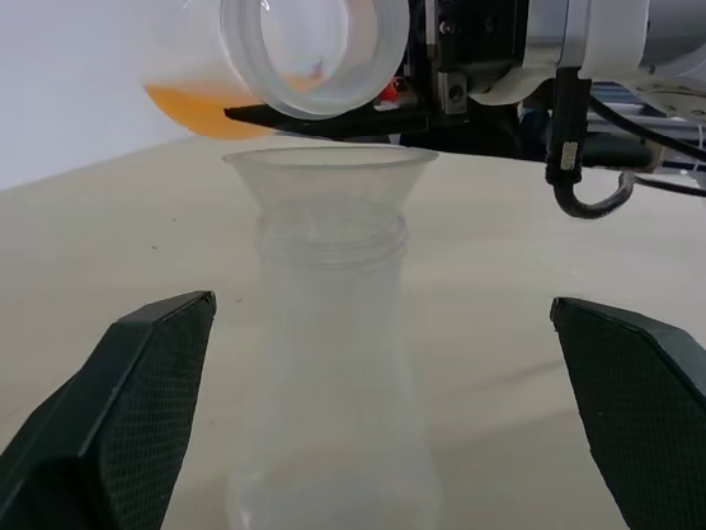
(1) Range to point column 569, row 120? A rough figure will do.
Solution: 0.17 m.
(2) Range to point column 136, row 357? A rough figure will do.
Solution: 0.07 m.
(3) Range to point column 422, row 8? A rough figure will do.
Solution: 0.17 m.
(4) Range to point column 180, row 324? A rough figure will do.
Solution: 0.08 m.
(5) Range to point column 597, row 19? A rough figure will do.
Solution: 0.16 m.
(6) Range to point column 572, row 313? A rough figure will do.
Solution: 0.10 m.
